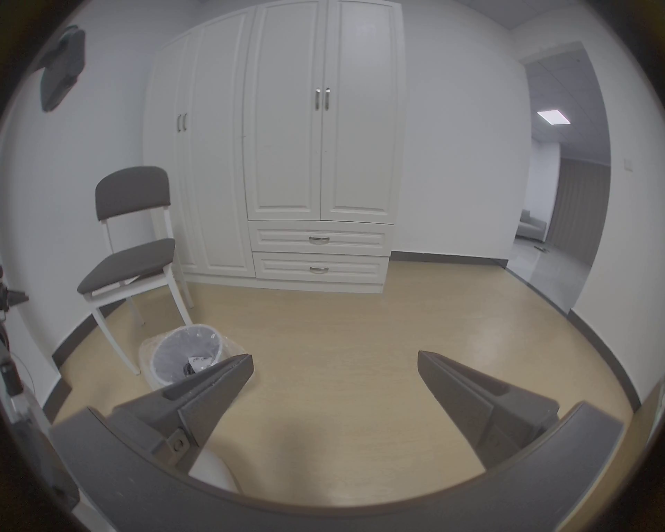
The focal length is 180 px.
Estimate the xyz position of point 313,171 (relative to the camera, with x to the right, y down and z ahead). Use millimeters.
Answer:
(-95, -462, 812)

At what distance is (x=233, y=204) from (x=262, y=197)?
176 mm

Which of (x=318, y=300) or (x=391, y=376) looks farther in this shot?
(x=318, y=300)

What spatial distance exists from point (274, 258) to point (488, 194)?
1.929 meters

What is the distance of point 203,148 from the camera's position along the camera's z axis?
2.390 ft

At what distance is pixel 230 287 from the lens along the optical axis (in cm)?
111.2

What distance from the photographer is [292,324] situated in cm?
85.5

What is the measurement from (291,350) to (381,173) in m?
0.917

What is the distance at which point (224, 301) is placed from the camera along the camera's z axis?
973 mm

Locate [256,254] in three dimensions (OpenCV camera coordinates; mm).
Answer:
(-448, -74, 1006)

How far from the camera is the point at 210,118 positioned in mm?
658

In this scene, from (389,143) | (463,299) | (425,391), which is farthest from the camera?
(463,299)

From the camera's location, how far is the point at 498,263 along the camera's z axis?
1616mm

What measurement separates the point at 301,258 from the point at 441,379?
0.979 metres

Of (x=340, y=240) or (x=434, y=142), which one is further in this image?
(x=434, y=142)

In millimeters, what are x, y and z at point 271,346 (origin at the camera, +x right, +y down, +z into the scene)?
(-268, 347, 723)

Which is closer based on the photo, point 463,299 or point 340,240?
point 340,240

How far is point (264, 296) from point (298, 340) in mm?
410

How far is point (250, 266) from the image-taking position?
41.24 inches

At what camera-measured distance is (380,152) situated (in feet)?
2.502

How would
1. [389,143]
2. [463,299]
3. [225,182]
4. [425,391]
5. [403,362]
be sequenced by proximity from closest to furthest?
[425,391] → [403,362] → [389,143] → [225,182] → [463,299]

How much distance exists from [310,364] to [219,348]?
14.35 inches

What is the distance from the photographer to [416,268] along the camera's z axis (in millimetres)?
1491
